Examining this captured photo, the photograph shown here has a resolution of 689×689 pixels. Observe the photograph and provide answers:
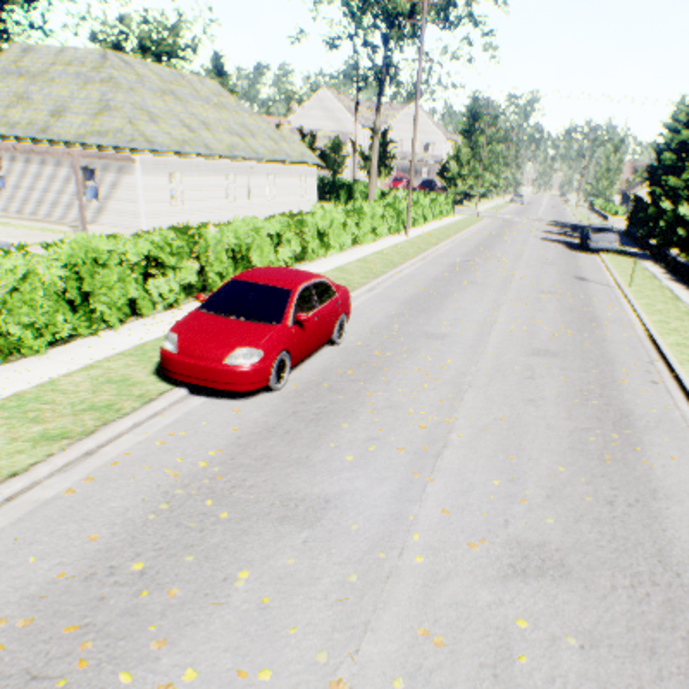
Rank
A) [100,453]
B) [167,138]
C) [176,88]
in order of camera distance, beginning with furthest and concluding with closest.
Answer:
[176,88], [167,138], [100,453]

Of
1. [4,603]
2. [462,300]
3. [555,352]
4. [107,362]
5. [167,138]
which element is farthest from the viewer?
[167,138]

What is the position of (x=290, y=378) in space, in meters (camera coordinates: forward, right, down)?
(10.54, -0.95, 0.67)

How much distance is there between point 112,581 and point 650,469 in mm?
7047

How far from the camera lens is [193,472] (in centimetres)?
722

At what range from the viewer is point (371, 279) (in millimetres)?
19543

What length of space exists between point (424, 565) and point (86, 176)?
2772 centimetres

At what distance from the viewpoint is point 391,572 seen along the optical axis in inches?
212

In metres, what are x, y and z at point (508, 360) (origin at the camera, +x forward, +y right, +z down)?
(12.07, 3.75, 0.38)

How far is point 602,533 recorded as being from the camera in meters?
6.03

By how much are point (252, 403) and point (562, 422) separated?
5.25 meters

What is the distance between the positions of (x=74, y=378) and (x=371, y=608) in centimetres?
699

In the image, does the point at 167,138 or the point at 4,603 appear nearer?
the point at 4,603

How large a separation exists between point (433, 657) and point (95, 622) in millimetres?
2889

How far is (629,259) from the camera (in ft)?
101

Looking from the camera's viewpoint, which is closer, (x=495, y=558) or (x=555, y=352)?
(x=495, y=558)

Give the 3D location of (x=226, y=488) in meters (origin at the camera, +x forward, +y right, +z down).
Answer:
(6.88, -1.40, 1.78)

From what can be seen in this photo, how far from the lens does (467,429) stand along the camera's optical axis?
8610 millimetres

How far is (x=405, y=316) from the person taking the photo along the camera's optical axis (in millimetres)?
15432

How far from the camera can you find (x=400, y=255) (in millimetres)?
25412

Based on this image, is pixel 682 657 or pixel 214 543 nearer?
pixel 682 657

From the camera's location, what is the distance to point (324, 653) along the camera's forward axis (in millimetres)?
4436

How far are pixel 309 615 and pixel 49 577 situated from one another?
2472mm
